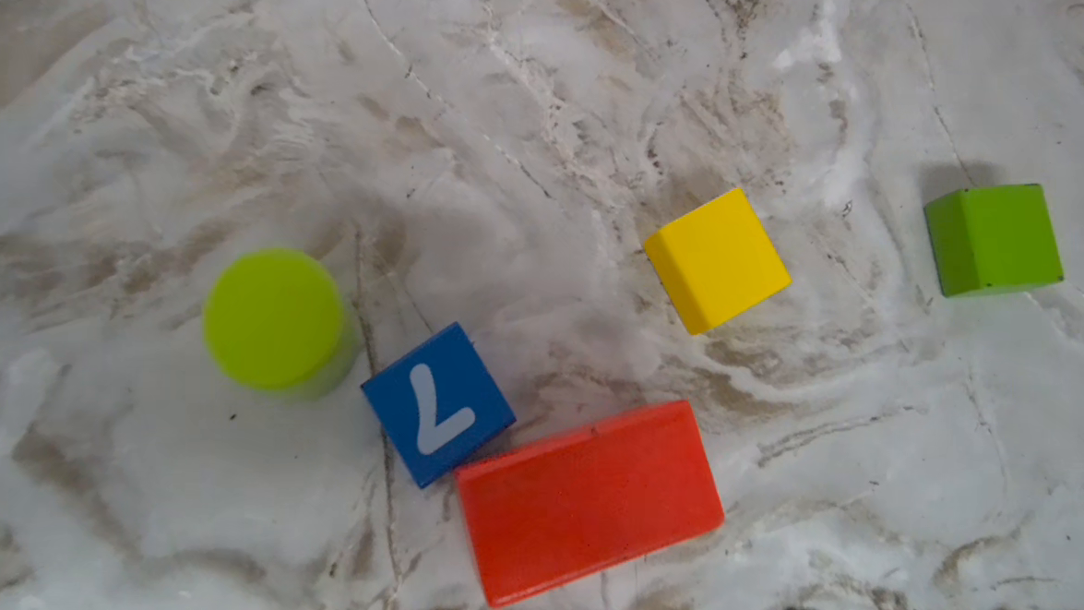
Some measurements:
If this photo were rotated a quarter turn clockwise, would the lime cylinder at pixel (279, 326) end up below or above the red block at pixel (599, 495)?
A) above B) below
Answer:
A
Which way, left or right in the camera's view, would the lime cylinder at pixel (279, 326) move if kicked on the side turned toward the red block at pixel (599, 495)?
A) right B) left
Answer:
B
